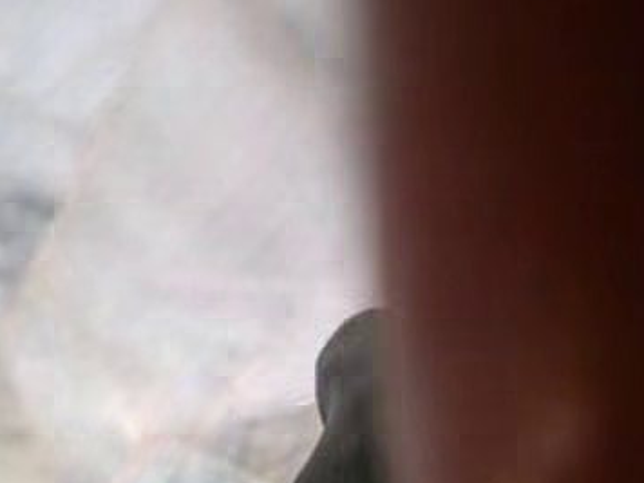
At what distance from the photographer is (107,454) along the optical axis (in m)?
0.683

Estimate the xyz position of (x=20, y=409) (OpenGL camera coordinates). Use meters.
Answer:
(-0.274, -0.156, -0.703)

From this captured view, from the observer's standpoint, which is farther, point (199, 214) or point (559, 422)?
point (199, 214)

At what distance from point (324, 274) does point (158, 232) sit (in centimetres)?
14.8

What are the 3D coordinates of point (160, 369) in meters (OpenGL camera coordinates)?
(-0.139, -0.114, -0.659)

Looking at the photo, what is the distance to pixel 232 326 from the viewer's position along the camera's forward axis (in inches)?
25.22

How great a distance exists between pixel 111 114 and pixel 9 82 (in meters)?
0.091

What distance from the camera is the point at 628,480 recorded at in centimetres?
12.4

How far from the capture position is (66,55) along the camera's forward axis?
636 millimetres

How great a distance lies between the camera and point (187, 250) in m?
0.642

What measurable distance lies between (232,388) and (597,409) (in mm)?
539

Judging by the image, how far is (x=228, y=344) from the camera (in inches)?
25.29

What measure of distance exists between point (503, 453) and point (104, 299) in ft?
1.960

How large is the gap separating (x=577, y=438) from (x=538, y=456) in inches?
0.44

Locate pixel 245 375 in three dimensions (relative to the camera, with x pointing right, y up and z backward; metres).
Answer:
(-0.064, -0.117, -0.642)

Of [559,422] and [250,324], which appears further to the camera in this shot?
[250,324]

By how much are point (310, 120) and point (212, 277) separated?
0.158 m

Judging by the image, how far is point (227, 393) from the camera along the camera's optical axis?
0.646 meters

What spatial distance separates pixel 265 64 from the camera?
596mm

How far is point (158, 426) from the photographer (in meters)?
0.663
